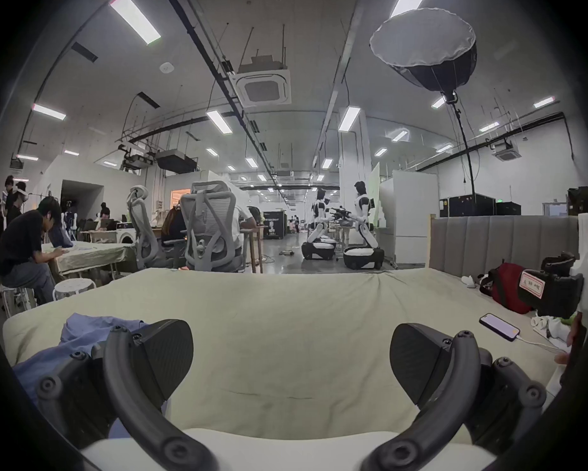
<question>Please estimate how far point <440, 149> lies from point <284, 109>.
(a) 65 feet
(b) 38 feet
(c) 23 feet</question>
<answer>(c) 23 feet</answer>
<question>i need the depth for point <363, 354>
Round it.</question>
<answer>1 foot.</answer>
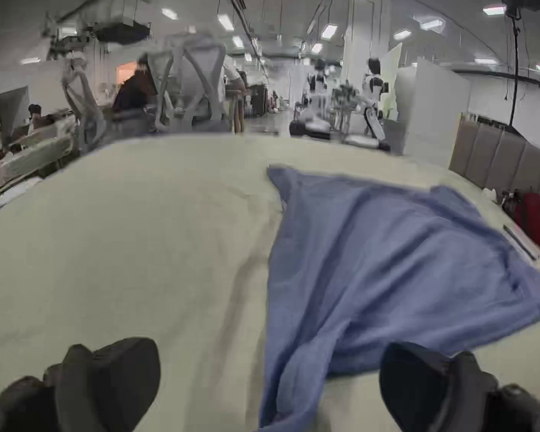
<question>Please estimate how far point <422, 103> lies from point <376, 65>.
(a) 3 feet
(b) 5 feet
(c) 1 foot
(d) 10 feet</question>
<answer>(a) 3 feet</answer>
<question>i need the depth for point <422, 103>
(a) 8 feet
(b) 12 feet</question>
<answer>(a) 8 feet</answer>
